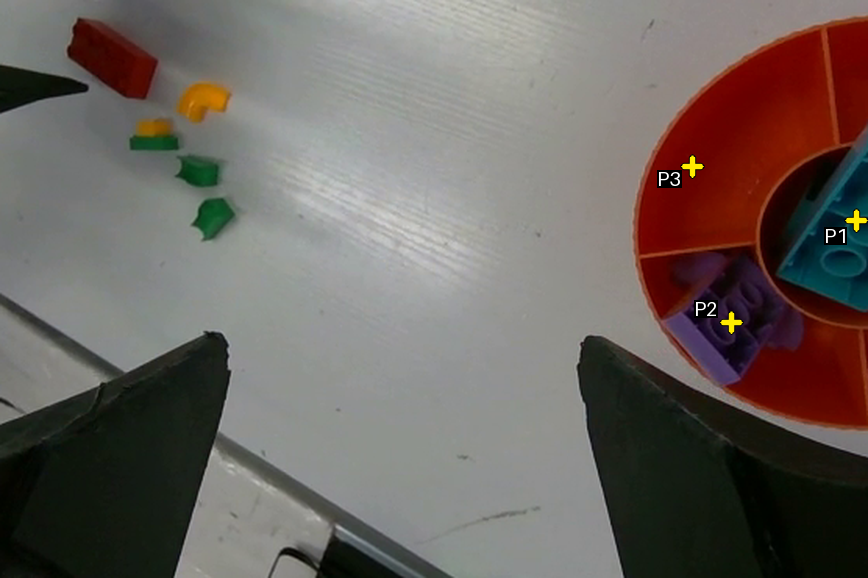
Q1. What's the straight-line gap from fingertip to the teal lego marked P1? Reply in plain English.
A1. The gap is 15.7 cm.

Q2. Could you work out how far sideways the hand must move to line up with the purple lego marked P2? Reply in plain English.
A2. Estimate: 12.5 cm right.

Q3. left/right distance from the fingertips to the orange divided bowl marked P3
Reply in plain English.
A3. Just about 11.9 cm right.

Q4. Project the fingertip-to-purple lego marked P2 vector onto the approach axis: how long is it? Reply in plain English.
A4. 5.7 cm more.

